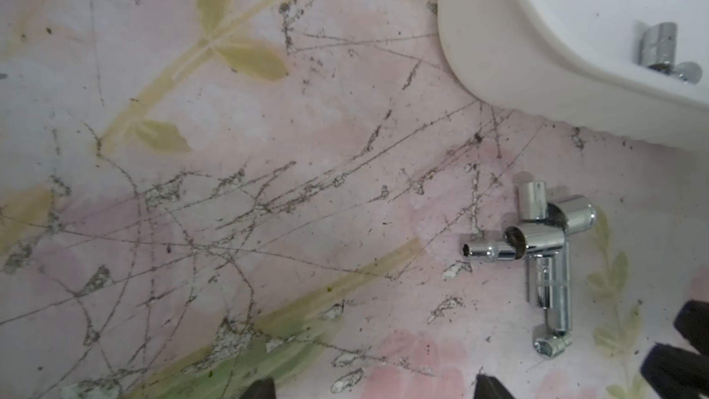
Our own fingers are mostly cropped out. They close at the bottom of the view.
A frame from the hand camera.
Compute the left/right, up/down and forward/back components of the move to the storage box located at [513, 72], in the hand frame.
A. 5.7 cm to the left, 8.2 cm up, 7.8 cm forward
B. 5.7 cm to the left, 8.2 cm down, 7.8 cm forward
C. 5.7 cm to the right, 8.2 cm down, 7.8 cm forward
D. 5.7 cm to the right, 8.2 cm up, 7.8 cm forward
D. 5.7 cm to the right, 8.2 cm up, 7.8 cm forward
